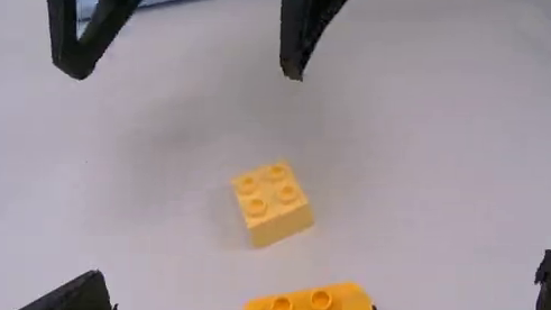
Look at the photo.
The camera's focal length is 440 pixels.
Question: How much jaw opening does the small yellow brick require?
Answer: Approximately 0.032 m.

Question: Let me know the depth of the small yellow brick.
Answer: 0.217 m.

